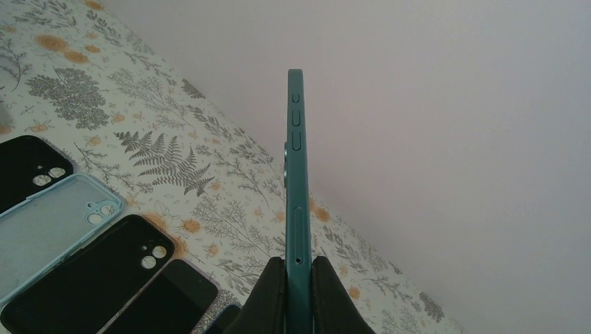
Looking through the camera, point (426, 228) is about 49.2 cm away.
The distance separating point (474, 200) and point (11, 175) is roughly 59.2 cm.
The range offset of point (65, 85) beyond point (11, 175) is 10.9 cm.
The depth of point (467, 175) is 41.7 cm.
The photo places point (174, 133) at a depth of 49.4 cm.
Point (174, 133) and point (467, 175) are 45.4 cm apart.
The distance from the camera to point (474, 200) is 43.1 cm.
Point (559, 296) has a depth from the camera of 43.8 cm.
